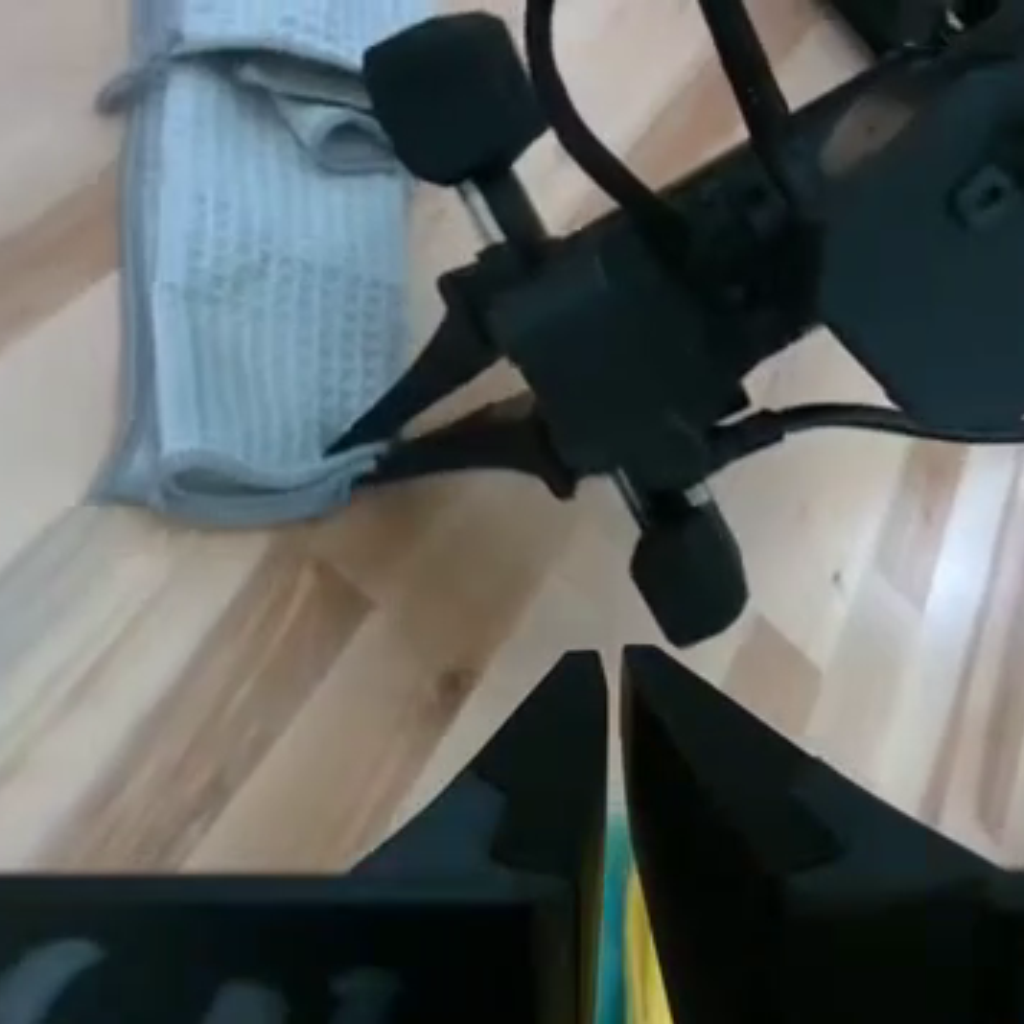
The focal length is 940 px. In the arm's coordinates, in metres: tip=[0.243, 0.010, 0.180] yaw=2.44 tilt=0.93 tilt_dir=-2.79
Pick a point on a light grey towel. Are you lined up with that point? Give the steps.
Light grey towel: at (266, 185)
Going straight down, the gripper lands at: (176, 834)
Gap right in the picture ≈ -0.005 m, ignoring height (the point only appears right of the landing spot because of the viewpoint)
Gap up in the picture ≈ 0.221 m
Picture right, in the arm's axes = (cos(yaw), sin(yaw)) = (cos(2.44), sin(2.44)) = (-0.764, 0.645)
Picture up, in the arm's axes = (-sin(yaw), cos(yaw)) = (-0.645, -0.764)
Move = gap right * picture right + gap up * picture up = -0.005 * (-0.764, 0.645) + 0.221 * (-0.645, -0.764) = (-0.139, -0.172) m
New position = tip + move = (0.243, 0.010) + (-0.139, -0.172) = (0.104, -0.162) m
Length of the move = sqrt((-0.139)^2 + (-0.172)^2) = 0.221 m
Lined up (within 0.02 m)? 0.221 >= 0.02, so no
